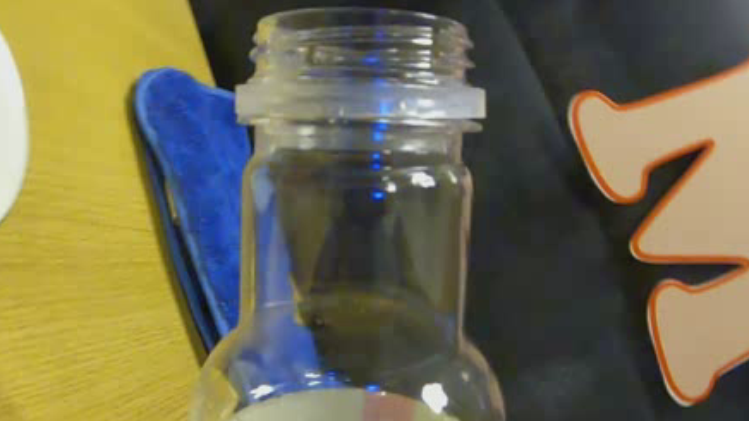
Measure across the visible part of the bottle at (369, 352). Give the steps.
Physical size: about 4.8 cm
Opposite edges: (213, 352), (476, 352)
Size in pixels = 476 - 213 = 263 px
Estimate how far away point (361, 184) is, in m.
0.084
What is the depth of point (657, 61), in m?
0.494
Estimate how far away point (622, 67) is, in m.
0.502
